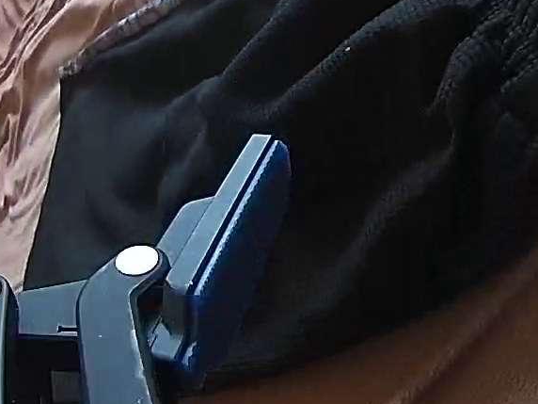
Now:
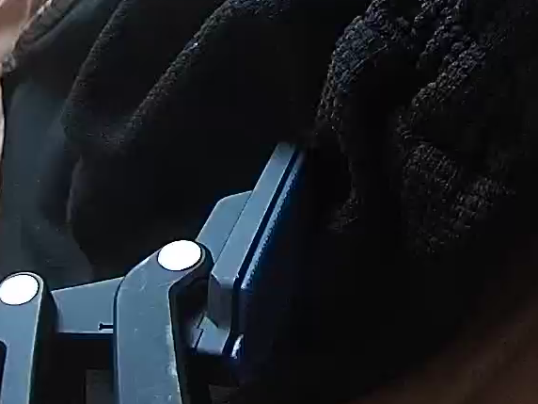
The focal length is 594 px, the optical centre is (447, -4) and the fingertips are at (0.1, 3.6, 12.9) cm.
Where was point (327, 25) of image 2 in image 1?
[444, 45]
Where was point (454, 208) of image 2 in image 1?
[524, 151]
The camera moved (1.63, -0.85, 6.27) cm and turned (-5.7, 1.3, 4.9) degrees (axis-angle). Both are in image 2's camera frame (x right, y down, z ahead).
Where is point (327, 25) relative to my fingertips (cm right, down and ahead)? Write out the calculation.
In image 1: (444, 45)
Lens distortion: small
Without the rotation = (444, 45) rotated by (5.7, -1.3, -4.9) degrees = (432, -13)
Disparity in x = 432 - 327 = 105 px
Pixels from centre = 432 - 447 = -15 px
Depth = (focal length * move right - pixels from centre * move ahead) / disparity = (594 * 1.63 - (-15) * 6.27) / 105 = (968.22 - (-94.05)) / 105 = 1062.27 / 105 = 10.1 cm
Right of the camera = (x - centre x) * depth / focal length = (327 - 447) * 10.1 / 594 = -2.0 cm
Down from the camera = (y - centre y) * depth / focal length = (25 - (-4)) * 10.1 / 594 = 0.5 cm
From the fingertips = (right, down, depth) - fingertips = (-2.0, 0.5, 10.1) - (0.1, 3.6, 12.9) = (-2.1, -3.1, -2.8) cm
Would the fingertips close on that exact spot? no
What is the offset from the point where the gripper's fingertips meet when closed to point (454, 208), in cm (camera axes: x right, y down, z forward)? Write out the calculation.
In image 1: (524, 151)
Lens distortion: small
Without the rotation = (524, 151) rotated by (5.7, -1.3, -4.9) degrees = (519, 83)
Disparity in y = 83 - 208 = -125 px
Pixels from centre = 83 - (-4) = 87 px
Depth = (focal length * move down - pixels from centre * move ahead) / disparity = (594 * (-0.85) - 87 * 6.27) / (-125) = (-504.9 - 545.49) / (-125) = -1050.39 / (-125) = 8.4 cm
Right of the camera = (x - centre x) * depth / focal length = (454 - 447) * 8.4 / 594 = 0.1 cm
Down from the camera = (y - centre y) * depth / focal length = (208 - (-4)) * 8.4 / 594 = 3.0 cm
From the fingertips = (right, down, depth) - fingertips = (0.1, 3.0, 8.4) - (0.1, 3.6, 12.9) = (0.0, -0.6, -4.5) cm
Would the fingertips close on that exact spot? maybe
